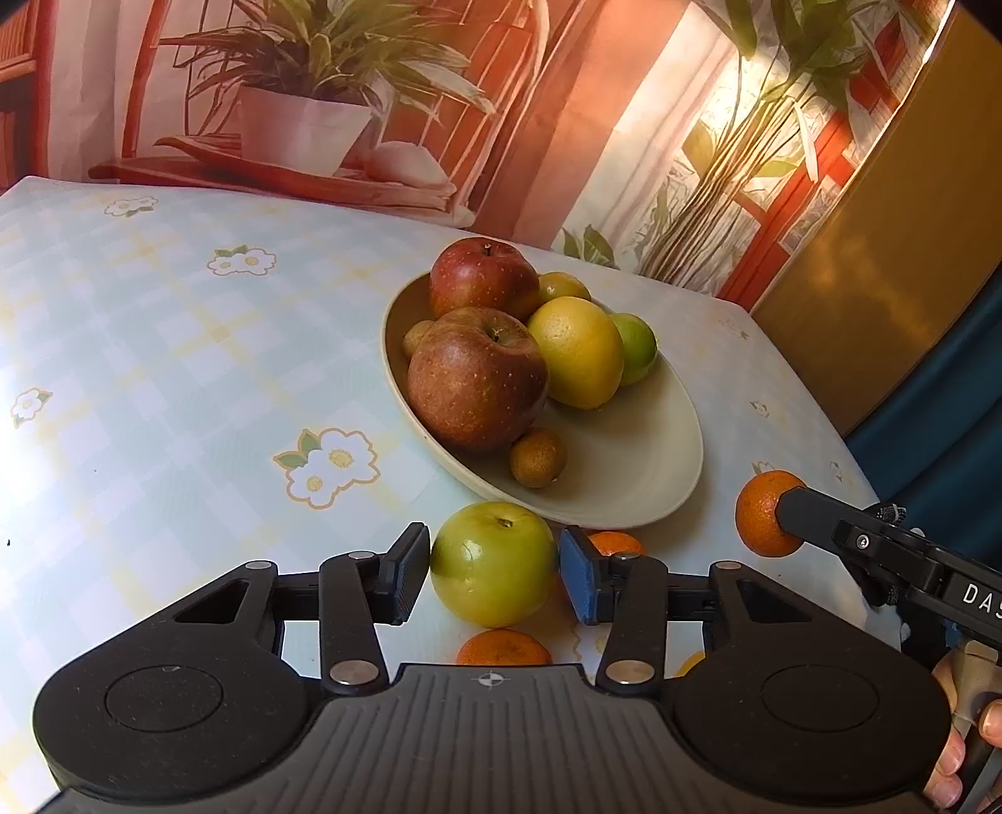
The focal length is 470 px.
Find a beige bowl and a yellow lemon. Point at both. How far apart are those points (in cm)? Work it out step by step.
Beige bowl: pixel (634, 453), depth ≈ 27.0 cm
Yellow lemon: pixel (575, 334), depth ≈ 23.6 cm
Offset across the image ≈ 7.7 cm
Depth offset = 27.0 − 23.6 = 3.4 cm
Distance = √(offset across the image² + depth offset²) = √(7.7² + 3.4²) = 8.4 cm
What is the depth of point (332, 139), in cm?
39.2
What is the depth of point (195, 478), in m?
0.165
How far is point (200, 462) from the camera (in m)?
0.170
